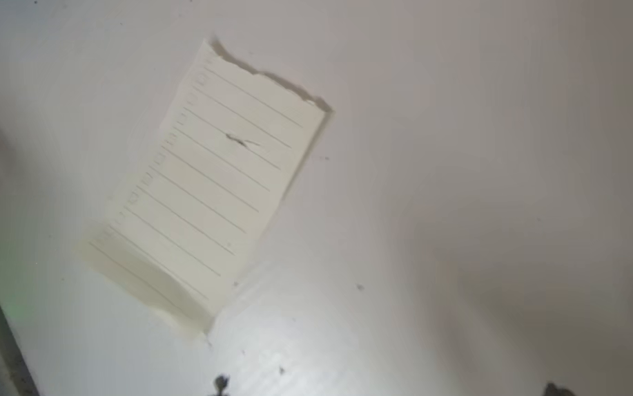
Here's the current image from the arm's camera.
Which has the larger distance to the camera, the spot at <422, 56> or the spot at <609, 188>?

the spot at <422, 56>

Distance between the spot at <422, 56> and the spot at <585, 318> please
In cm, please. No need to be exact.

12 cm

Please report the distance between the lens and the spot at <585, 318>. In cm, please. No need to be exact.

17 cm

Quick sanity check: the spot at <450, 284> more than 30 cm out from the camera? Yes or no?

no

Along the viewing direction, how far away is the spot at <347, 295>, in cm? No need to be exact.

19 cm

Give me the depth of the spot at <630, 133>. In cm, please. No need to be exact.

17 cm

